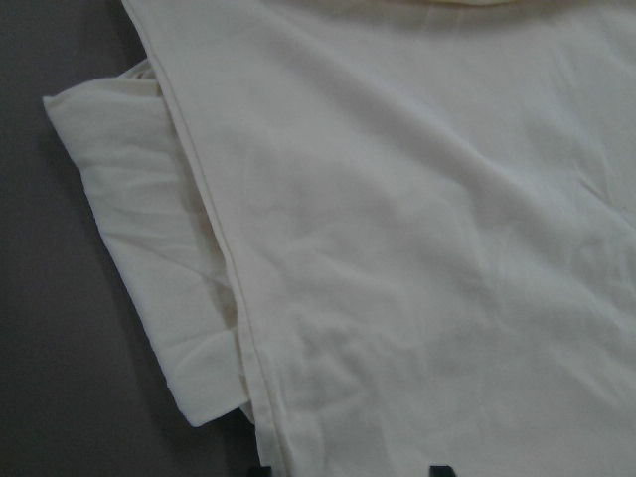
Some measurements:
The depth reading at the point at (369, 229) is 19.4 centimeters.
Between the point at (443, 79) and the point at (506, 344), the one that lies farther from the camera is the point at (443, 79).
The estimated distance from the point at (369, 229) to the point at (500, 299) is 6.3 centimeters.
